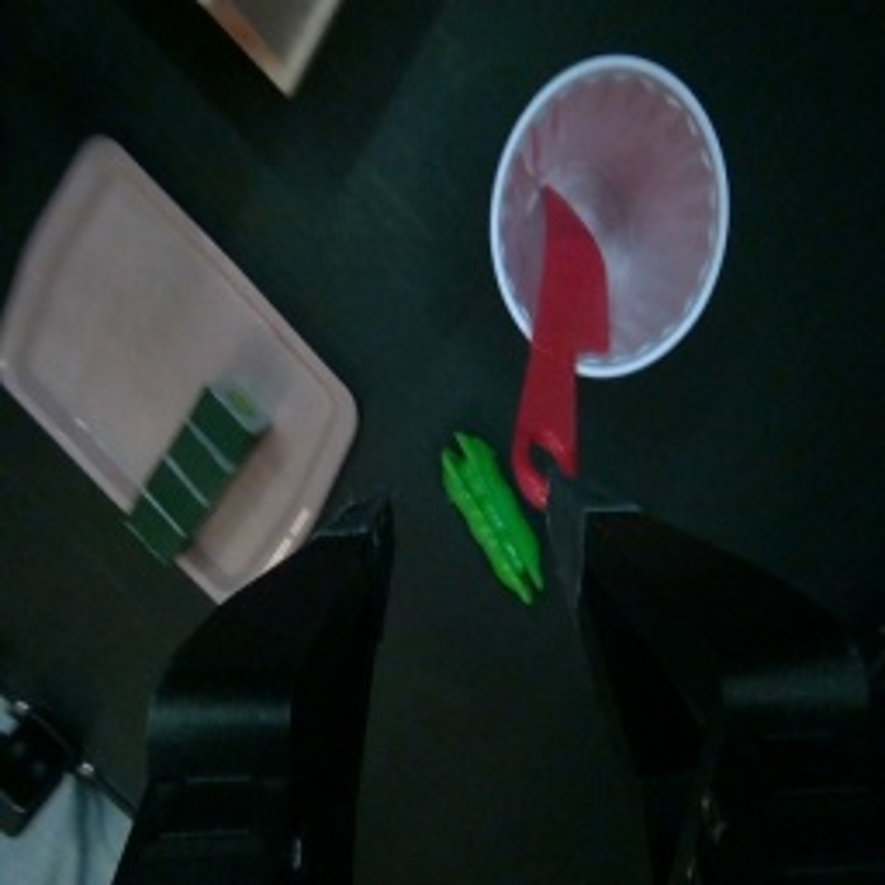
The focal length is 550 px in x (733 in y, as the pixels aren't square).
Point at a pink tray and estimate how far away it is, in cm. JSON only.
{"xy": [122, 309], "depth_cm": 37.1}
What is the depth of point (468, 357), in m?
0.358
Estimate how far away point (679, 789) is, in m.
0.099
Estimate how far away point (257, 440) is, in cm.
36.2
